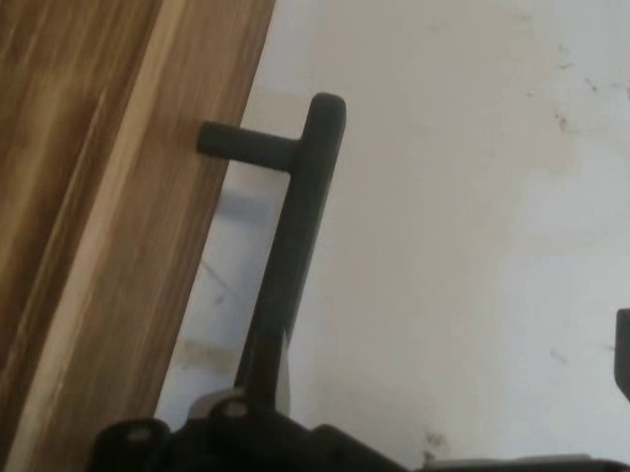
> At what distance from the camera does the spot at (241, 250) appear?
The spot at (241, 250) lies at roughly 35.9 centimetres from the camera.
> Tell me the distance from the viewpoint to the spot at (530, 408).
The spot at (530, 408) lies at roughly 33.0 centimetres from the camera.
> depth from camera for the handle at (295, 218)
The range from the camera to the handle at (295, 218) is 28.8 centimetres.
